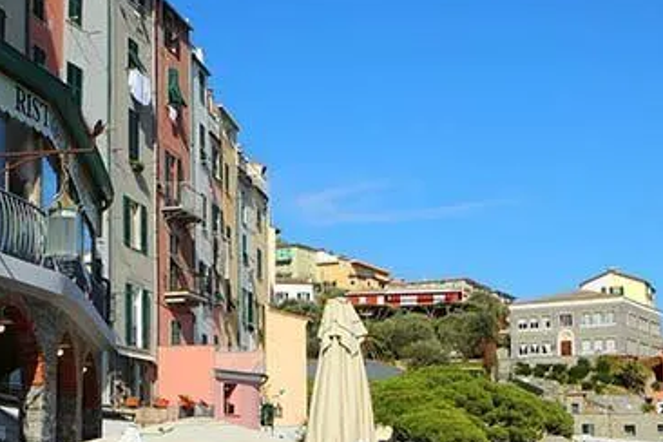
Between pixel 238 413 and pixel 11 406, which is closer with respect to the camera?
pixel 11 406

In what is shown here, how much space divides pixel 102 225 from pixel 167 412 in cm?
646

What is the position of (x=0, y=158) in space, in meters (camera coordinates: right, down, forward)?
(-4.47, -0.85, 17.02)

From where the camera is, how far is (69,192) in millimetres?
21612

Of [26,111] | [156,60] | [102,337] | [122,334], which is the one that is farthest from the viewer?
[156,60]

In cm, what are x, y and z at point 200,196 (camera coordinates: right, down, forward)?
(-454, -84, 4382)

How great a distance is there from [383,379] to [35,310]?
5128cm

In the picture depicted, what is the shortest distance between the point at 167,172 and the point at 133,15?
504cm

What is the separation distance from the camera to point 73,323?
1946 centimetres

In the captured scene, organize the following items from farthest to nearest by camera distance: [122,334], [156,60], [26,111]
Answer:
[156,60] → [122,334] → [26,111]

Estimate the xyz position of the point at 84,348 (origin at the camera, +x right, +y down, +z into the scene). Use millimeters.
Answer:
(-4107, 2117, 20843)

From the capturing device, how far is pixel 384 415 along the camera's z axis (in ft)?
197

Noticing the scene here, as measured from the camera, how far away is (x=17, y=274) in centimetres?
1672

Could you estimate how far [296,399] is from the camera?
47030 millimetres

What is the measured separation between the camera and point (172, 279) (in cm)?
3966

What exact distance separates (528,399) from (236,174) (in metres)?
24.2

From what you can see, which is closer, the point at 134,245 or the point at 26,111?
the point at 26,111

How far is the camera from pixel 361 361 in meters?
16.1

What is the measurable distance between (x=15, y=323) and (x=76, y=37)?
17.7 m

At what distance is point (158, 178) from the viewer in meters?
38.8

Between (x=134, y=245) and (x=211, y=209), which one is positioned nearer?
(x=134, y=245)

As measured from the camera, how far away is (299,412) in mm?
46792

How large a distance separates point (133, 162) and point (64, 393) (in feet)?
54.7
